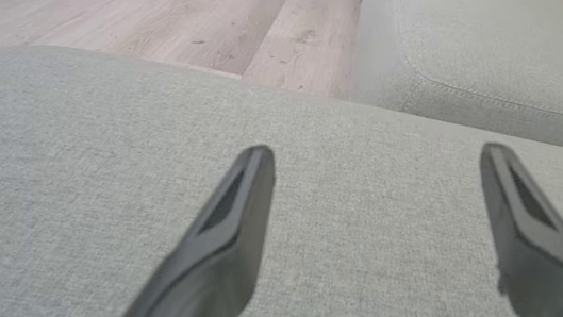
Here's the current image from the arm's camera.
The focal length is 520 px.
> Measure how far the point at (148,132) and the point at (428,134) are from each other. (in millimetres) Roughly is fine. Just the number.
198
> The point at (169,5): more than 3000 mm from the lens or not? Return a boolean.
False
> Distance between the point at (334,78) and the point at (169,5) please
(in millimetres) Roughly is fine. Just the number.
570
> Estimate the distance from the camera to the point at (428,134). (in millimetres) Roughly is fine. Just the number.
386
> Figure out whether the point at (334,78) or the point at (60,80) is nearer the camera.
point at (60,80)
